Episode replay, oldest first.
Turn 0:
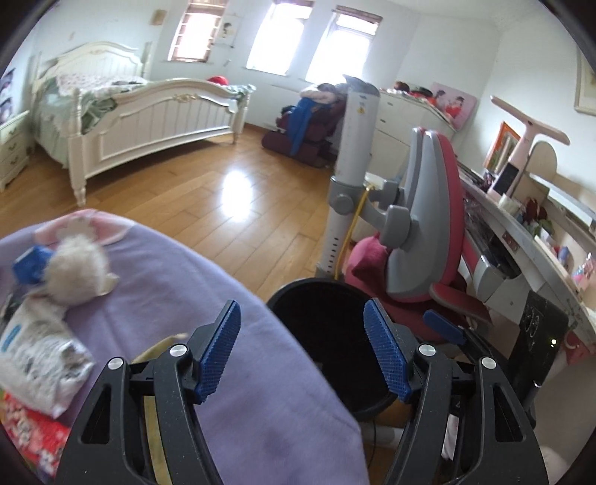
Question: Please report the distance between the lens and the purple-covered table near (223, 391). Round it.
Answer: From the lens, the purple-covered table near (223, 391) is about 0.15 metres away.

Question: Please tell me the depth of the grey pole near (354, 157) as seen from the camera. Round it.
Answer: The photo places the grey pole near (354, 157) at a depth of 0.51 metres.

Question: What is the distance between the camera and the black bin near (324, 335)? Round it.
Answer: Along the camera's viewing axis, the black bin near (324, 335) is 0.52 metres out.

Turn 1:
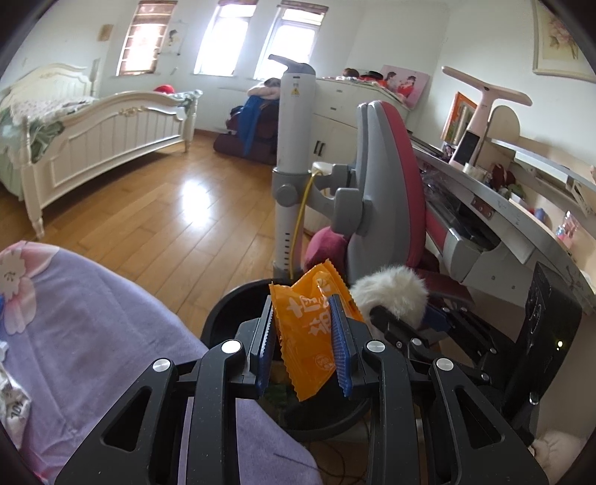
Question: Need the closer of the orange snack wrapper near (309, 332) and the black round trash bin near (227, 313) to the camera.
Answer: Checking the orange snack wrapper near (309, 332) against the black round trash bin near (227, 313), the one with less depth is the orange snack wrapper.

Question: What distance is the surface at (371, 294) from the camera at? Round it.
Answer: Measured from the camera, the surface at (371, 294) is 0.18 metres away.

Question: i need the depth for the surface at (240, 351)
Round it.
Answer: The surface at (240, 351) sits 0.08 metres from the camera.

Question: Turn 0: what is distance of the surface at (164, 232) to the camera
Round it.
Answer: Along the camera's viewing axis, the surface at (164, 232) is 1.00 metres out.

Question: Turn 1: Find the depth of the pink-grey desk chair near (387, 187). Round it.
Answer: The estimated depth of the pink-grey desk chair near (387, 187) from the camera is 0.35 metres.

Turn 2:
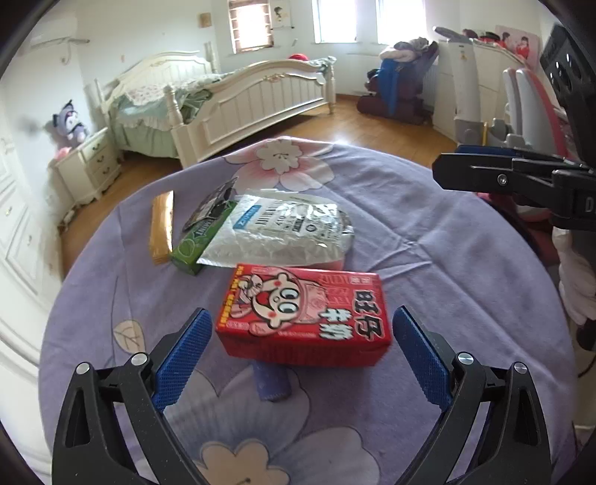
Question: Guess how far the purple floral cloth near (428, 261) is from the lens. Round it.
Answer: Looking through the camera, the purple floral cloth near (428, 261) is about 0.17 metres away.

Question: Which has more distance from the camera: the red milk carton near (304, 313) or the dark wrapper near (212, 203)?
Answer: Between the red milk carton near (304, 313) and the dark wrapper near (212, 203), the one that lies farther from the camera is the dark wrapper.

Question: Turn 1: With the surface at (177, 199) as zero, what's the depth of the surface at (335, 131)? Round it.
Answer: The extra depth of the surface at (335, 131) over the surface at (177, 199) is 0.53 metres.

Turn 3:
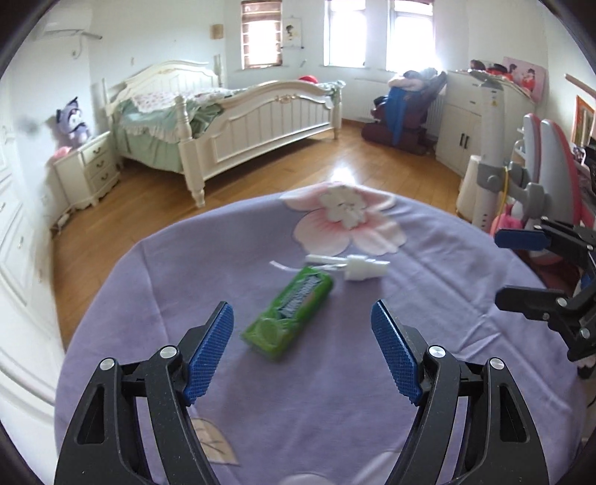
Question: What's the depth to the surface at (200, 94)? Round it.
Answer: The surface at (200, 94) lies at roughly 2.27 metres from the camera.

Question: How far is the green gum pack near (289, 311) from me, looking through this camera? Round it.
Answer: Along the camera's viewing axis, the green gum pack near (289, 311) is 0.16 metres out.

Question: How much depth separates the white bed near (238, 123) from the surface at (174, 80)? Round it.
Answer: Subtracting the depth of the white bed near (238, 123) from that of the surface at (174, 80) gives 0.84 metres.

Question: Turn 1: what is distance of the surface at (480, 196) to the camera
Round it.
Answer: The camera sees the surface at (480, 196) at a depth of 0.20 metres.

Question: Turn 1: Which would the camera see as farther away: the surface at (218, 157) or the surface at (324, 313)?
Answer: Of the pair the surface at (218, 157) and the surface at (324, 313), the one farther out is the surface at (218, 157).

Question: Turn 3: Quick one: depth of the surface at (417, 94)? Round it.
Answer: The distance from the camera to the surface at (417, 94) is 1.77 metres.

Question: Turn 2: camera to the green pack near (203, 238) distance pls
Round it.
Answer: The green pack near (203, 238) sits 0.19 metres from the camera.

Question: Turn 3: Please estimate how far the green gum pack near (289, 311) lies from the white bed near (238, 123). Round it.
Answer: Taking depth into account, the green gum pack near (289, 311) and the white bed near (238, 123) are 1.50 metres apart.

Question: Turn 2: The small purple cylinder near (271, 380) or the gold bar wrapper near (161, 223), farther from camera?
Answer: Checking the small purple cylinder near (271, 380) against the gold bar wrapper near (161, 223), the farther from the camera turns out to be the gold bar wrapper.

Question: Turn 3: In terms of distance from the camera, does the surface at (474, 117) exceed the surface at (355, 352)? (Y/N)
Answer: Y

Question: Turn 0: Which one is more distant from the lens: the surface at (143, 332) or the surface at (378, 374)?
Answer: Of the surface at (143, 332) and the surface at (378, 374), the more remote from the camera is the surface at (378, 374).

